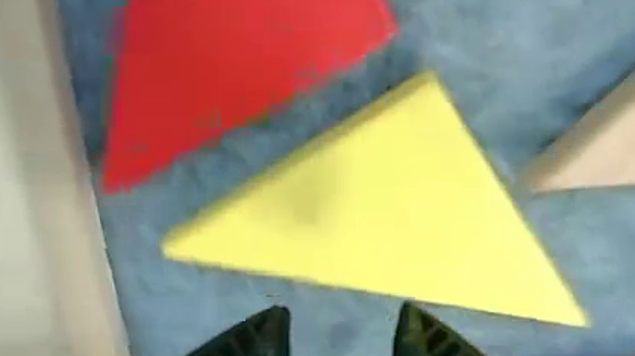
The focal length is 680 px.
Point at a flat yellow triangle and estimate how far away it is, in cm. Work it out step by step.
Position in the image: (387, 208)
Edge pixels: (373, 292), (408, 80)
Size in pixels = √((408 − 373)² + (292 − 80)²) = 215 px
True size ≈ 4.8 cm
Distance from the camera = focal length × true size / size in pixels = 680 × 4.8 / 215 = 15.2 cm
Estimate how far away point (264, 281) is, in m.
0.161
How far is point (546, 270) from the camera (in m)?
0.149
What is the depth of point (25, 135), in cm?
13.8
